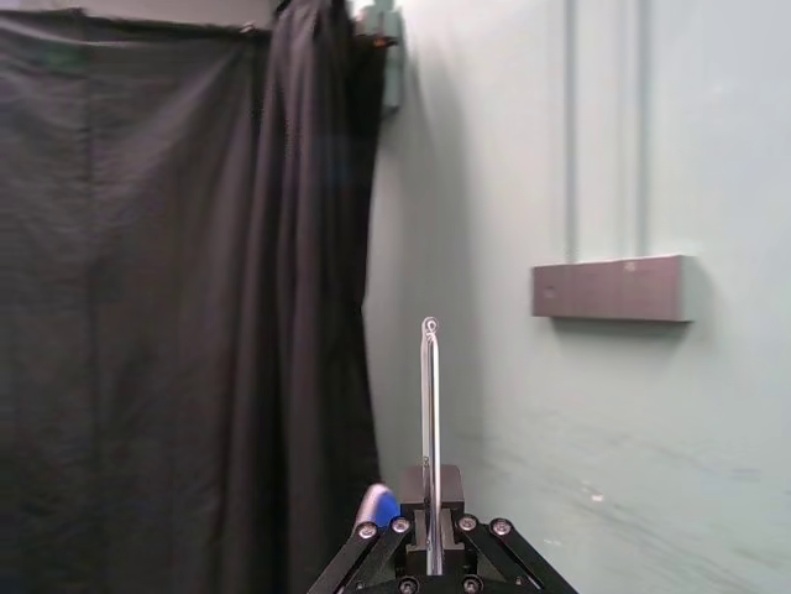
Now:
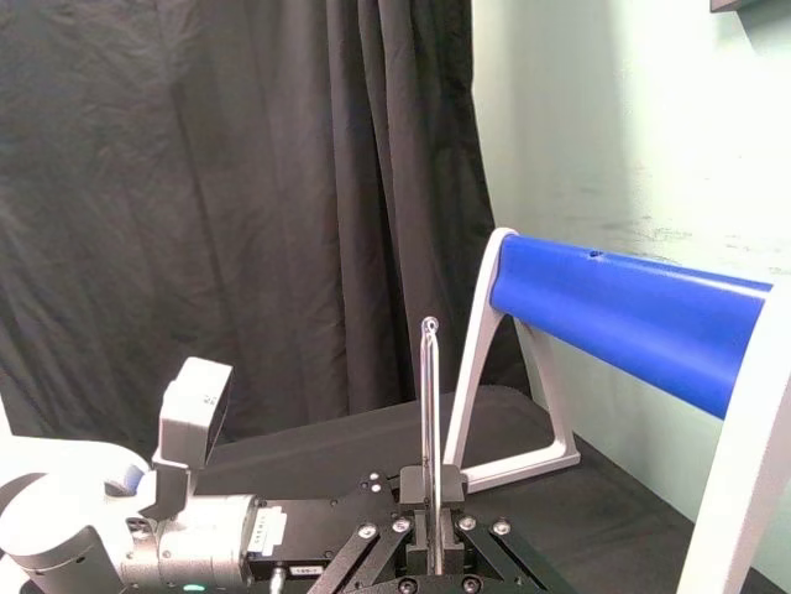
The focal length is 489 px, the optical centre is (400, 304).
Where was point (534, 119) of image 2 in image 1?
[413, 332]
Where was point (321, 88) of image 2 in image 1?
[235, 288]
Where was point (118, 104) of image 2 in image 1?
[26, 271]
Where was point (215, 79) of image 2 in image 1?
[134, 263]
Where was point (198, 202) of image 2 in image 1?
[91, 371]
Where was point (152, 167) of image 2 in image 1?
[48, 333]
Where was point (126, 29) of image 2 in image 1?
[55, 208]
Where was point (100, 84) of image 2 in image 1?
[12, 251]
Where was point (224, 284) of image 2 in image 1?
[101, 454]
